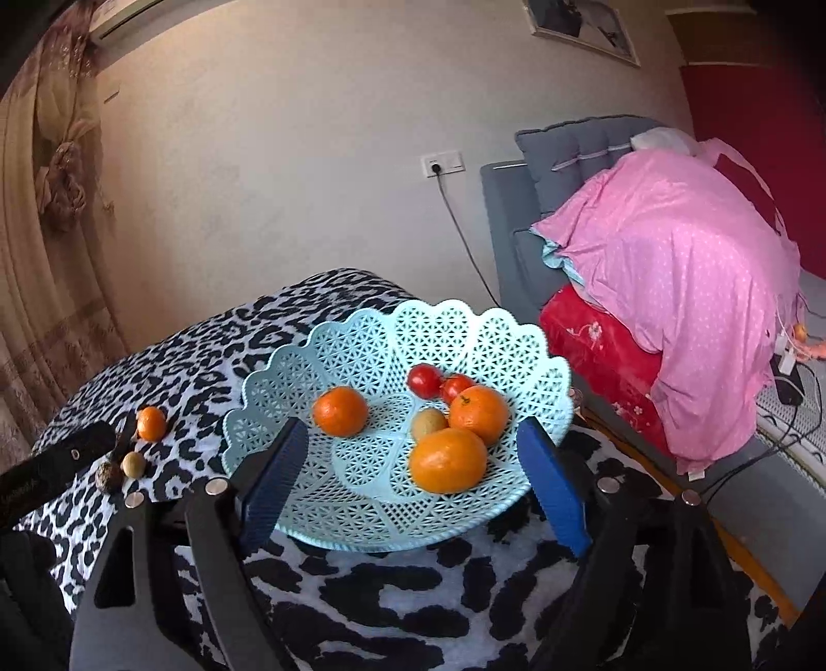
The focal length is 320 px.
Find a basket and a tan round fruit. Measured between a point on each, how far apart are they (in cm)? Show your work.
Basket: pixel (354, 497), depth ≈ 17.8 cm
Tan round fruit: pixel (428, 420), depth ≈ 19.2 cm
Offset in the image plane ≈ 6.7 cm
Depth offset = 19.2 − 17.8 = 1.4 cm
Distance = √(offset in the image plane² + depth offset²) = √(6.7² + 1.4²) = 6.8 cm
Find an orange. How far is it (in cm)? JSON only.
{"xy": [448, 462], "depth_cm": 15.3}
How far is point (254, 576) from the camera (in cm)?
13.2
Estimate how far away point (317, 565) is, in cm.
13.8
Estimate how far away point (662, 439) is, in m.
0.655
